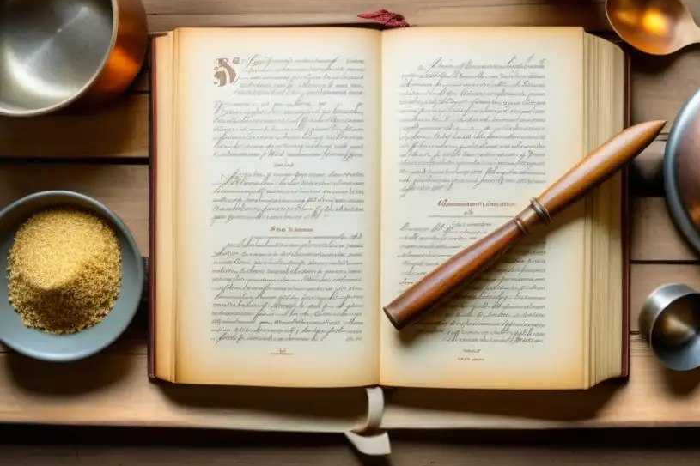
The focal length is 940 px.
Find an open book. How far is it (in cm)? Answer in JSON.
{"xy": [381, 207], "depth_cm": 63.9}
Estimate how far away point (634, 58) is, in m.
0.654
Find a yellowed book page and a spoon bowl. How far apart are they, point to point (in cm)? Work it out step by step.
Yellowed book page: at (476, 185), depth ≈ 63.5 cm
Spoon bowl: at (649, 18), depth ≈ 64.3 cm
Gap in the image plane ≈ 16.4 cm
Depth gap = 64.3 - 63.5 = 0.8 cm
Distance = sqrt(gap in the image plane^2 + depth gap^2) = sqrt(16.4^2 + 0.8^2) = 16.4 cm
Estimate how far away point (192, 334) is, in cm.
63.6
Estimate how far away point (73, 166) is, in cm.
65.6
